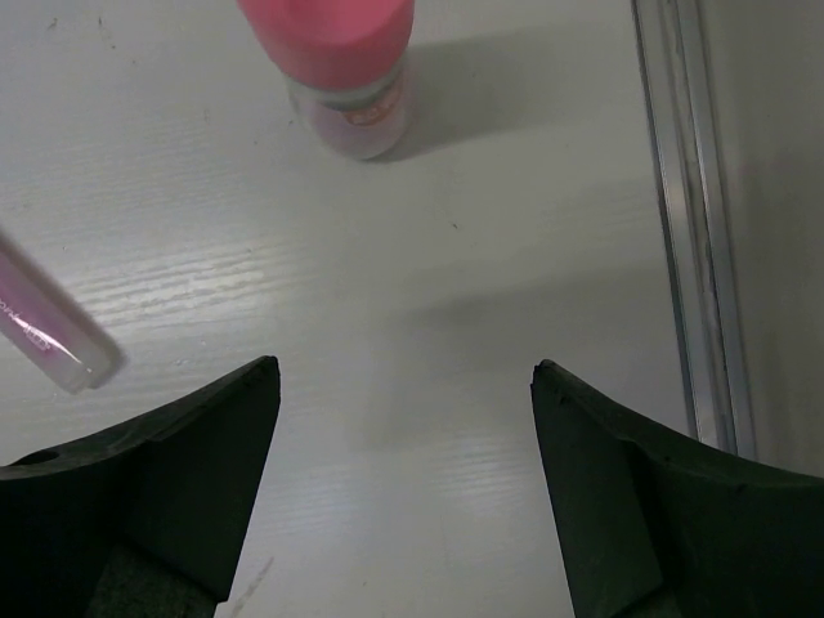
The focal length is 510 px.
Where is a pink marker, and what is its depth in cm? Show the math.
Location: (75, 354)
Edges: (20, 350), (59, 307)
Span in the image = √((59 − 20)² + (350 − 307)²) = 58 px
Real span ≈ 2.5 cm
Distance = focal length × real span ÷ span in the image = 510 × 2.5 ÷ 58 = 22.0 cm
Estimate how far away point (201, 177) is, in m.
0.22
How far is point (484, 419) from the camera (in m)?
0.24
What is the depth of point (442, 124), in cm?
22.3
